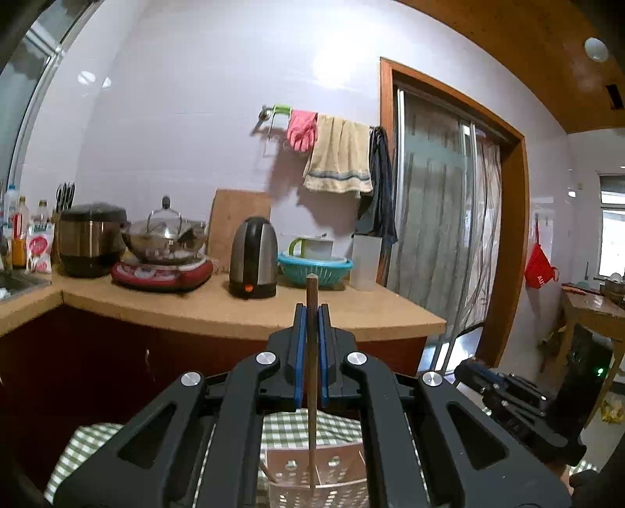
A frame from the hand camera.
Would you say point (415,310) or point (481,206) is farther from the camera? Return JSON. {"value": "point (481,206)"}
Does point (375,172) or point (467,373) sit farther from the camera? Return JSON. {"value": "point (375,172)"}
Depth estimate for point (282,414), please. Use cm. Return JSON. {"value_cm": 46.2}
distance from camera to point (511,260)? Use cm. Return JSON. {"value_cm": 153.0}
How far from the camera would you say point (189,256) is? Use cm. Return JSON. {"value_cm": 72.3}
